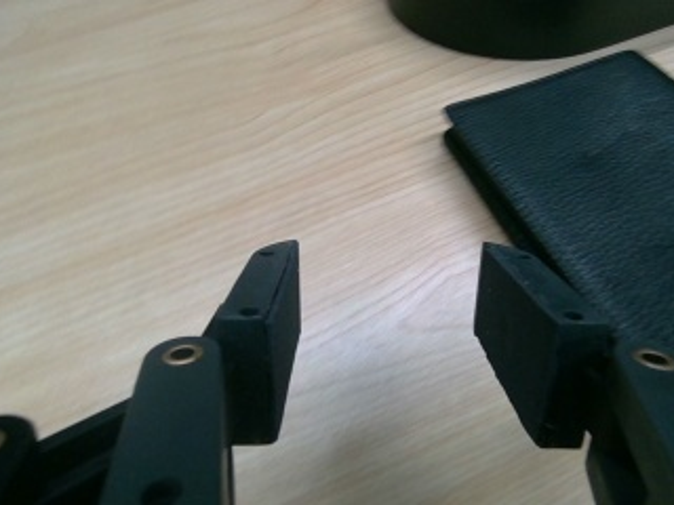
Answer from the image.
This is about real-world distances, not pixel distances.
The straight-line distance between the point at (x=592, y=53) and the point at (x=632, y=371) is 20.9cm.
The point at (x=28, y=30) and the point at (x=618, y=285) differ in depth, and the closer of them is the point at (x=618, y=285).
The vector from the point at (x=45, y=137) to the point at (x=329, y=255) has a length of 16.4cm.
In camera coordinates, the point at (x=329, y=255) has a depth of 16.6cm.
The point at (x=592, y=53) appears at a camera distance of 21.8cm.
The actual distance between the point at (x=618, y=285) and the point at (x=28, y=30) is close to 35.8cm.
The estimated depth of the point at (x=632, y=371) from the camera is 6.3cm.
